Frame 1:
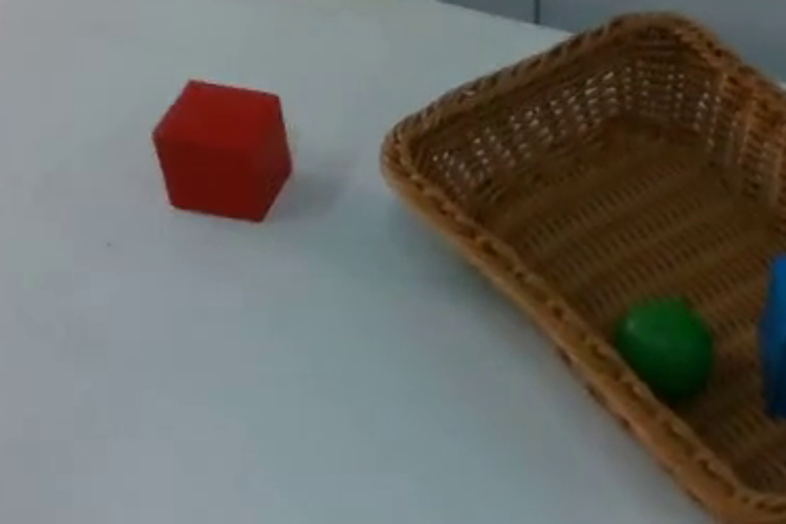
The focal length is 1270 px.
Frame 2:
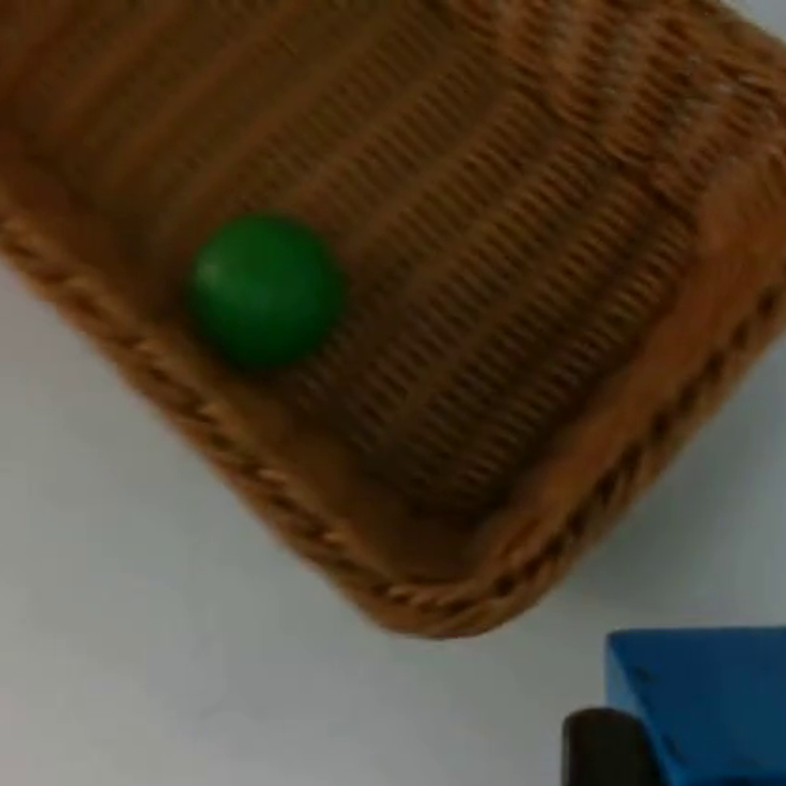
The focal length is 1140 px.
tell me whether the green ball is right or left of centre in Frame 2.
left
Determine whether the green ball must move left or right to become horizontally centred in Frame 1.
left
